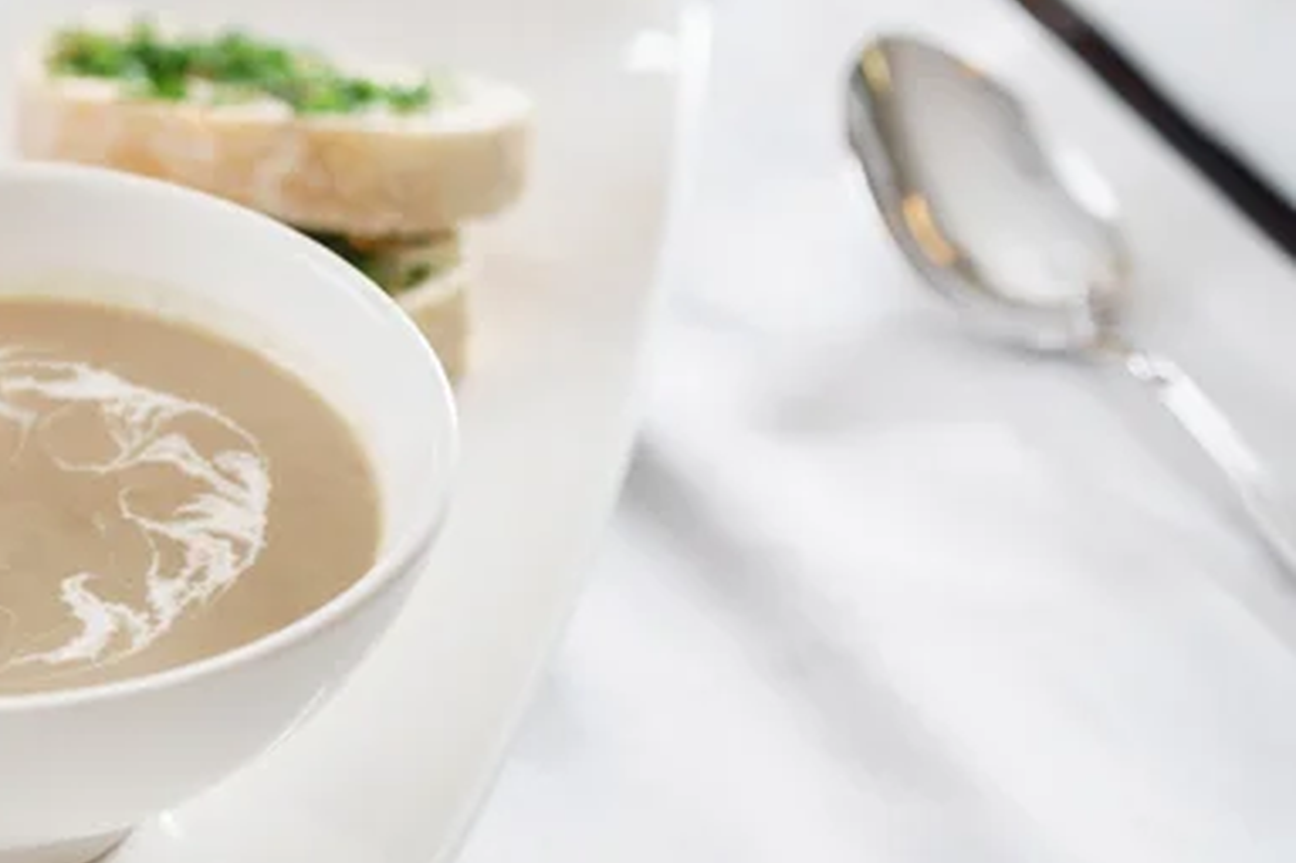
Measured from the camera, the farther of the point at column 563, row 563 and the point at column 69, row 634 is the point at column 563, row 563.
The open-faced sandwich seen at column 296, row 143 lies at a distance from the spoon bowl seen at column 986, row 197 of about 5.1 inches.
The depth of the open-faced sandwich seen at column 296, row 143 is 23.8 inches.
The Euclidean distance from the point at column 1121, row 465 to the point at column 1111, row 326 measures 1.5 inches.
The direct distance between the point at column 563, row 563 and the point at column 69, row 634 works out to 3.9 inches.
